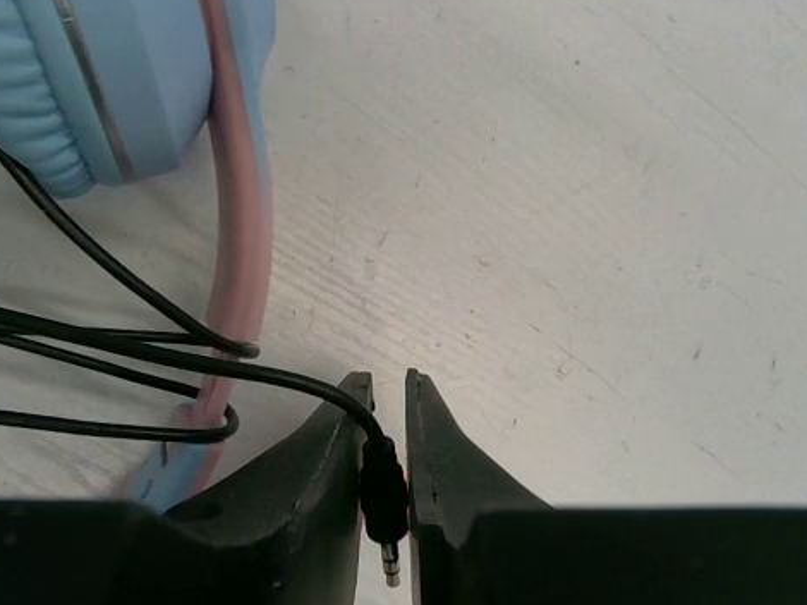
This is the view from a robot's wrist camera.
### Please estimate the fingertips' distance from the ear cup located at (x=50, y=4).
approximately 3.7 in

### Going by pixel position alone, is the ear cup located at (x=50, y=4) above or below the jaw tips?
above

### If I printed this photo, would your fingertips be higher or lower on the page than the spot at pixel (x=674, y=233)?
lower

